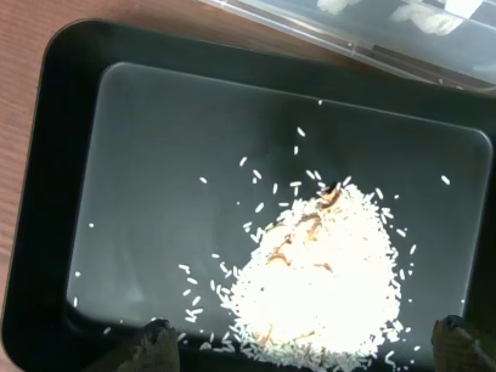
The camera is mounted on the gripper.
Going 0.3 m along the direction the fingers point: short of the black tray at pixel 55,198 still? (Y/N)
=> N
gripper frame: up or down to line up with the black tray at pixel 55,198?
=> You'd move down.
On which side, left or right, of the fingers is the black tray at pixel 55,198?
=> Should be left.
